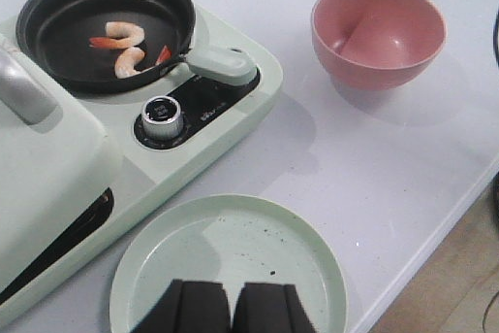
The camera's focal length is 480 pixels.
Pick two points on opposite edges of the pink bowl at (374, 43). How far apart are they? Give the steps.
Real size ≈ 12.6 cm
Edges: (313, 43), (443, 43)
Size in pixels = 443 - 313 = 130 px
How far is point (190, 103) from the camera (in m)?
0.42
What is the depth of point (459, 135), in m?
0.49
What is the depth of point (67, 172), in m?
0.30
